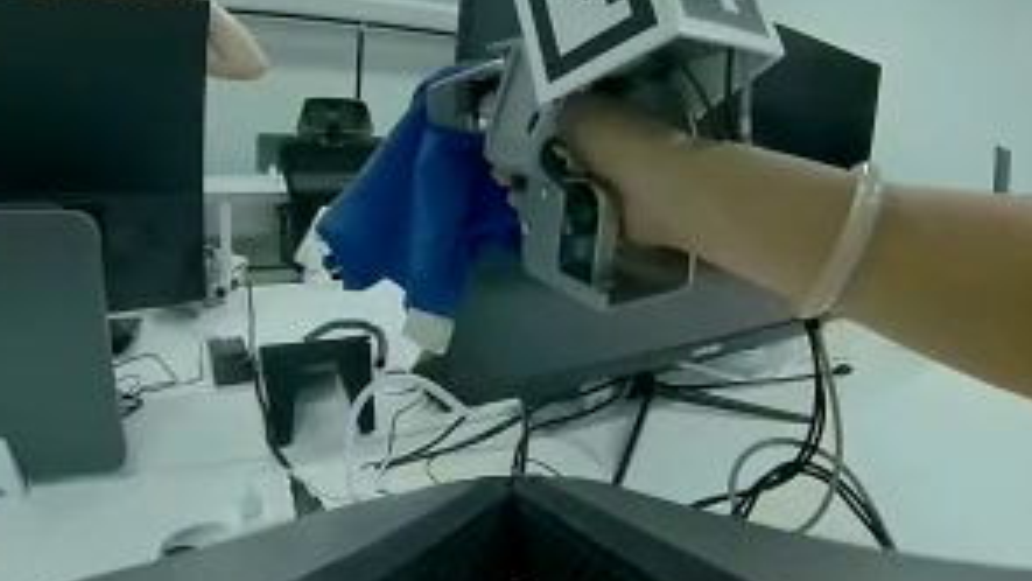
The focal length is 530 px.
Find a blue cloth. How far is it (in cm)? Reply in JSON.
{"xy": [421, 211], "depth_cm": 30.9}
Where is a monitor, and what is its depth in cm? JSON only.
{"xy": [71, 124], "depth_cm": 47.2}
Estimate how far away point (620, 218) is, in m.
0.246
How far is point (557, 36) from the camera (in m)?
0.201
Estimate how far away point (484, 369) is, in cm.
41.3
